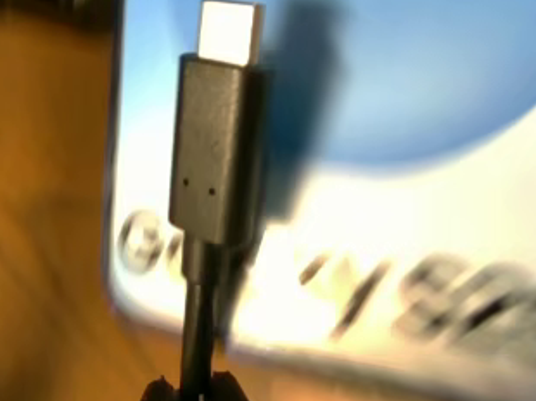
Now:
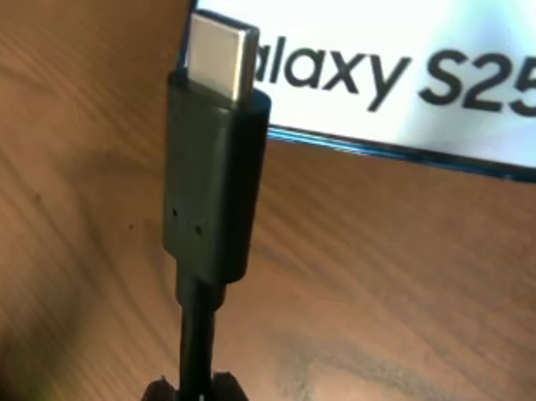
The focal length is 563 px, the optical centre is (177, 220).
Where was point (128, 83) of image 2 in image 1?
[69, 121]
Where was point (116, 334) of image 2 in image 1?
[85, 378]
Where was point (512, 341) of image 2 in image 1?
hidden
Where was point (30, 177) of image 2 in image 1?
out of view
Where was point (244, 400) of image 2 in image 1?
on the gripper
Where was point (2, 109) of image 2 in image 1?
out of view
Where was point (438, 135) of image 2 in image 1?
moved
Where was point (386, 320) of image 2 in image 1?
hidden
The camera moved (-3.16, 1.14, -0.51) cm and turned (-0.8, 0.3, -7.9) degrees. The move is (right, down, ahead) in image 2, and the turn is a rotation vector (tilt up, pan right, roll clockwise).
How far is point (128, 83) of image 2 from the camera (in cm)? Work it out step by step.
In image 1: (69, 121)
Lens distortion: small
Corrected for the turn = (69, 121) rotated by (0.8, -0.3, 7.9) degrees = (81, 99)
Shift in x = 81 - 128 = -47 px
Pixels from centre = 81 - 177 = -96 px
Depth = (focal length · move right - pixels from centre · move ahead) / shift = (563 · (-3.16) - (-96) · (-0.51)) / (-47) = (-1779.08 - 48.96) / (-47) = -1828.04 / (-47) = 38.9 cm
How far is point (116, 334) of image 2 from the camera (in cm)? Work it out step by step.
In image 1: (85, 378)
Lens distortion: small
Corrected for the turn = (85, 378) rotated by (0.8, -0.3, 7.9) degrees = (62, 355)
Shift in x = 62 - 116 = -54 px
Pixels from centre = 62 - 177 = -115 px
Depth = (focal length · move right - pixels from centre · move ahead) / shift = (563 · (-3.16) - (-115) · (-0.51)) / (-54) = (-1779.08 - 58.65) / (-54) = -1837.73 / (-54) = 34.0 cm
